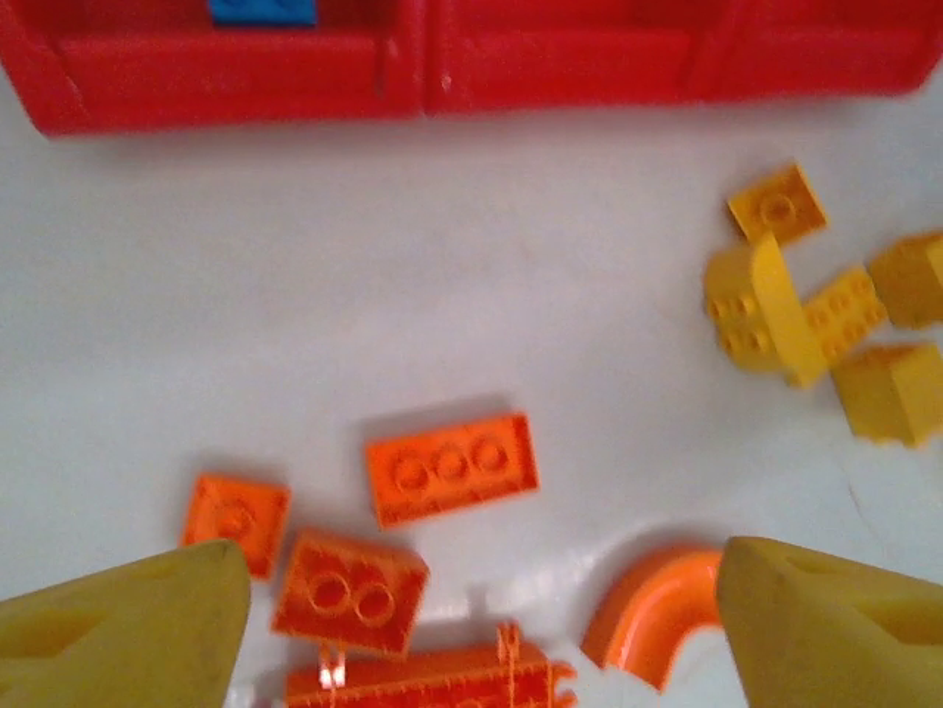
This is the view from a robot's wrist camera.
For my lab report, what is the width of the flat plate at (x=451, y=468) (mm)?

31 millimetres.

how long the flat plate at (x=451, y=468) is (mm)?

63 millimetres.

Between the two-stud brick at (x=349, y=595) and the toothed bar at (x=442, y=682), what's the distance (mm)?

46 millimetres.

